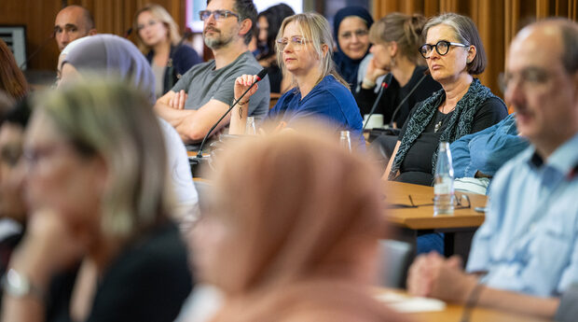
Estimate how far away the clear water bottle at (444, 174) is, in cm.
528.0
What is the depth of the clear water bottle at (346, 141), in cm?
520.2
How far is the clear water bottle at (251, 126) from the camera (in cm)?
700.4
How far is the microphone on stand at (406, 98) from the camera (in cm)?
1020.1
